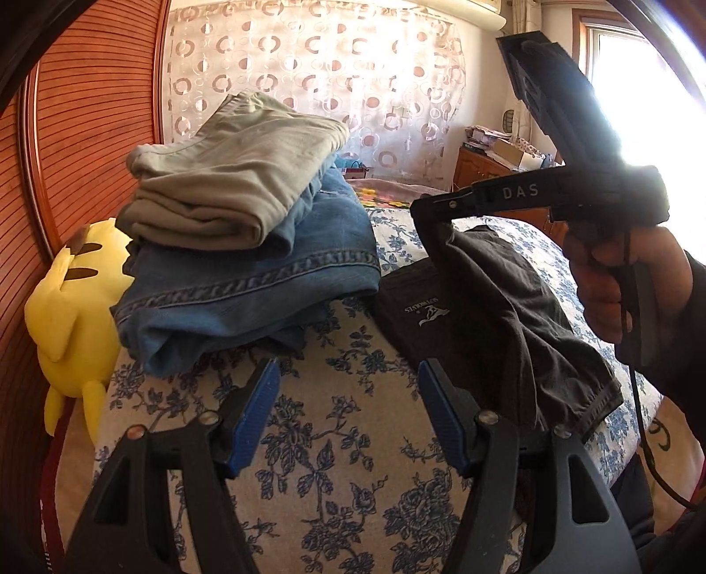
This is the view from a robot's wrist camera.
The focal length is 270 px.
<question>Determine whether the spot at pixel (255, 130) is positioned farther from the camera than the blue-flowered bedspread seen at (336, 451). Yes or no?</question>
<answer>yes</answer>
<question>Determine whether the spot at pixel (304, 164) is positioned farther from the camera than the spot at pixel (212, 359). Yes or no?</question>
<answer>no</answer>
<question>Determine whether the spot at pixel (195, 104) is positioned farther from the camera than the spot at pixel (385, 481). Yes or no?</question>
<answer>yes</answer>
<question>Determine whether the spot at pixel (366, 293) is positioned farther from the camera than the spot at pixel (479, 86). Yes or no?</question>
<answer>no</answer>
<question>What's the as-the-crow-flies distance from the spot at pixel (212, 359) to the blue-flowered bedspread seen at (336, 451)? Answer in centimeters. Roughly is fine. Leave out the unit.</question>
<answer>11</answer>
